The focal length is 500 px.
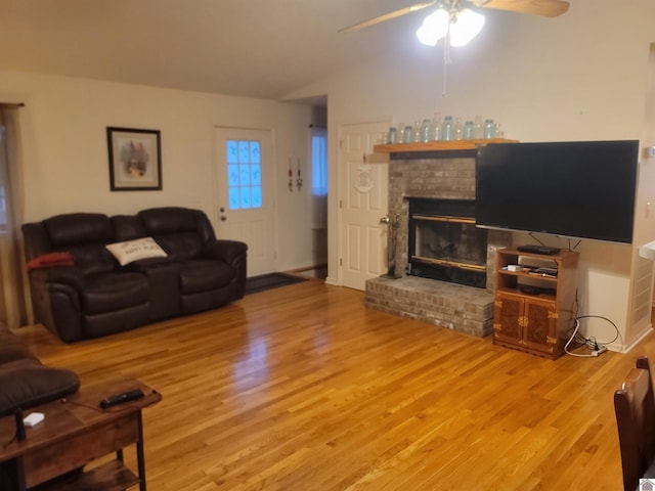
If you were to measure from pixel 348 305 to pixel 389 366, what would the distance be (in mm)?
1656

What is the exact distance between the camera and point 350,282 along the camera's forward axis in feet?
19.9

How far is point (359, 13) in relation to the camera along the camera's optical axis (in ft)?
14.2

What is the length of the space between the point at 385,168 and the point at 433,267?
3.99 ft

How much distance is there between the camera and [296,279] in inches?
257

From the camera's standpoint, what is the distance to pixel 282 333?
4430mm

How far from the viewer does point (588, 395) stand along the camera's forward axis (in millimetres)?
3225

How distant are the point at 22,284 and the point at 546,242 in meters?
4.74

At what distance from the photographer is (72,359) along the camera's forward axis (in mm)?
3877

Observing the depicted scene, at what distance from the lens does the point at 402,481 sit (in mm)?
2355

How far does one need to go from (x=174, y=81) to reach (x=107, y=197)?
1450mm

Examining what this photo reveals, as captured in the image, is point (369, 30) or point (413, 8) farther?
point (369, 30)

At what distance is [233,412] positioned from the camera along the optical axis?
3.01 meters

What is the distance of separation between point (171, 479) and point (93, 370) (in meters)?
1.63

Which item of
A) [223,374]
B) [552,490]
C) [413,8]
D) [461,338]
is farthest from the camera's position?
[461,338]

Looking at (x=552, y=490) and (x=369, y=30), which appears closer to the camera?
(x=552, y=490)

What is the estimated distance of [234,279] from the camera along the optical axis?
525 centimetres

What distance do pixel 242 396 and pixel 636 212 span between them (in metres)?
3.22

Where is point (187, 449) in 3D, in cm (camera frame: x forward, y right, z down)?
(263, -73, 107)

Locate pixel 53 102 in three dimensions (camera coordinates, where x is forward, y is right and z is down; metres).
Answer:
(4.82, -2.65, -1.38)

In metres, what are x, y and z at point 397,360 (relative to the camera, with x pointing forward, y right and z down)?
(3.80, 0.53, 0.88)

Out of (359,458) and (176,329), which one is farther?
(176,329)

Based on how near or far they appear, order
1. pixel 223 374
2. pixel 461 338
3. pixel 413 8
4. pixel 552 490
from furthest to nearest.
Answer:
1. pixel 461 338
2. pixel 223 374
3. pixel 413 8
4. pixel 552 490
